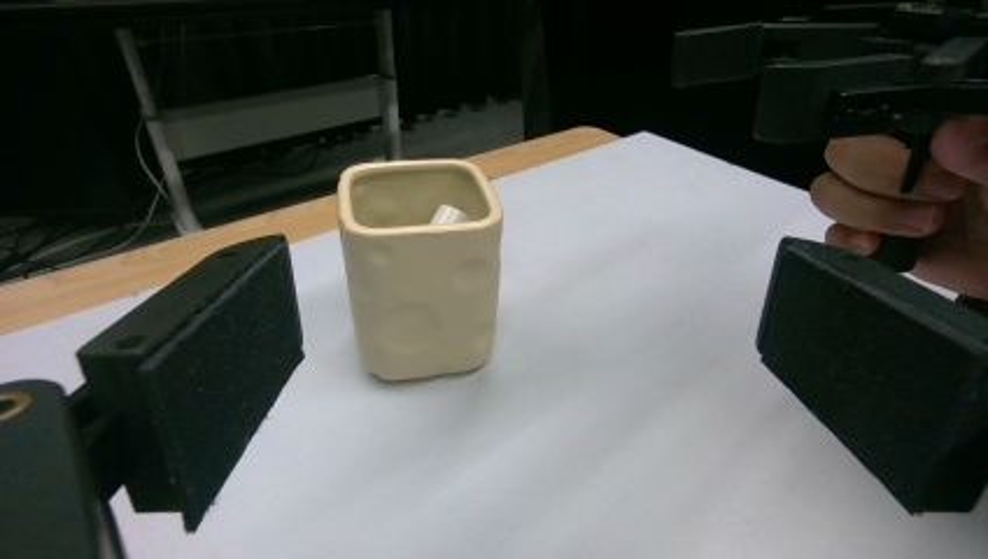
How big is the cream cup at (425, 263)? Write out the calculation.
True span: about 12.9 cm
Endpoints: (413, 161), (440, 376)
Span in the image = sqrt((440 - 413)^2 + (376 - 161)^2) = 217 px
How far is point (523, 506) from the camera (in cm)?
24.5
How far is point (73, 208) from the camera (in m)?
1.547
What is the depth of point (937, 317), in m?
0.066
